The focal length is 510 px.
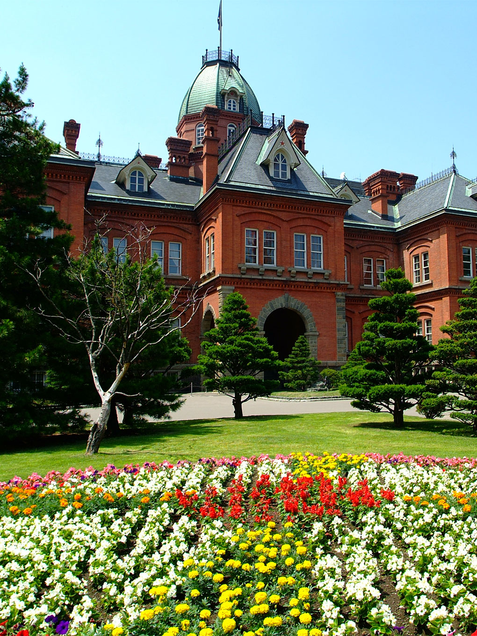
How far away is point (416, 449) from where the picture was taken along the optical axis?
9633mm

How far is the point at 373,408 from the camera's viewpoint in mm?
13844

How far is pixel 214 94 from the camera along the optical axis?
42594 mm

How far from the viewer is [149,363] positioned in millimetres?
13383

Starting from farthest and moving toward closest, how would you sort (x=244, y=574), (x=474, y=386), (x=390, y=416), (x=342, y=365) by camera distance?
(x=342, y=365)
(x=390, y=416)
(x=474, y=386)
(x=244, y=574)

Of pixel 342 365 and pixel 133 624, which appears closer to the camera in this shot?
pixel 133 624

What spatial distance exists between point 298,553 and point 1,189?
11.6 metres

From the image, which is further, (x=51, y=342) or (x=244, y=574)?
(x=51, y=342)

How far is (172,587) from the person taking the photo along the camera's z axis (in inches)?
156

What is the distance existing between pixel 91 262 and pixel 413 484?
906 cm

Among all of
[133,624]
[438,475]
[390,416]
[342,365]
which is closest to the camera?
[133,624]

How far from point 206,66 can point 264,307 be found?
2839cm

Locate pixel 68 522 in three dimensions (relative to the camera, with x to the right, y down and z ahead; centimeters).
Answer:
(-177, 213, 532)

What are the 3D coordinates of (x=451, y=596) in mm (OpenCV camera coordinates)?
(1659, 2172, 3979)

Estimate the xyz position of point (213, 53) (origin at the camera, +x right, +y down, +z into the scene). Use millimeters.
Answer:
(-2266, -23997, 46281)

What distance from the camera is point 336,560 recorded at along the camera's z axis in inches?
174

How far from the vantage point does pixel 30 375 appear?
11.7 metres

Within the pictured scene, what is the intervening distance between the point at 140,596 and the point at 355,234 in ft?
110

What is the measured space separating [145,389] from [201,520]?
7.57 meters

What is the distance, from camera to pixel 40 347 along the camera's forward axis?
36.3 ft

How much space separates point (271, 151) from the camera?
28.7m

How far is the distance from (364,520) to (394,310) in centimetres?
920

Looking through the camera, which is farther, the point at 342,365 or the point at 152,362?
the point at 342,365
